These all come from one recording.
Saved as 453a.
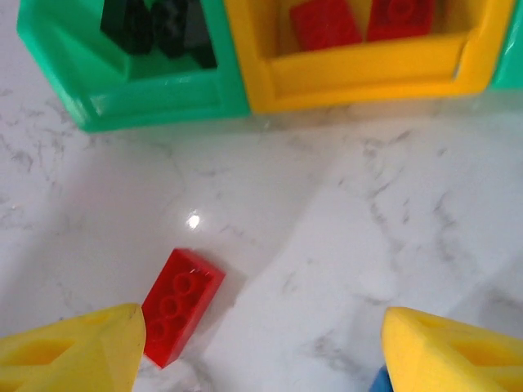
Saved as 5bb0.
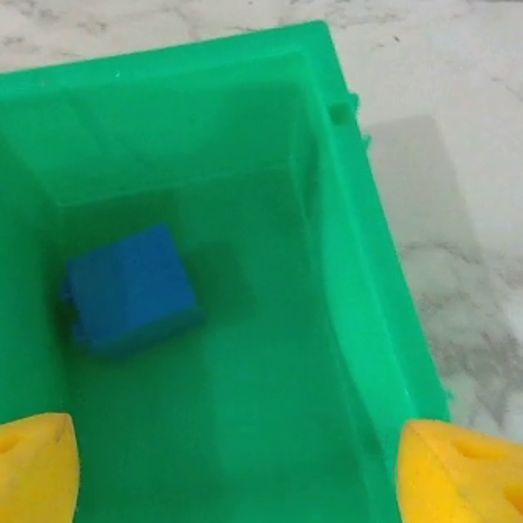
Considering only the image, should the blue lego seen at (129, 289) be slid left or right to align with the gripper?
right
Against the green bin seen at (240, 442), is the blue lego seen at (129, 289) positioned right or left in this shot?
left
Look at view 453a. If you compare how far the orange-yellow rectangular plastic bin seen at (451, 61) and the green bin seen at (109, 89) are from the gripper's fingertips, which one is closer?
the orange-yellow rectangular plastic bin
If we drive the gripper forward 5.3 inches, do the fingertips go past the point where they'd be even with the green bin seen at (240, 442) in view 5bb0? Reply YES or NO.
YES
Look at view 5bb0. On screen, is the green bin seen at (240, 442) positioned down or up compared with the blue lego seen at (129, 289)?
down
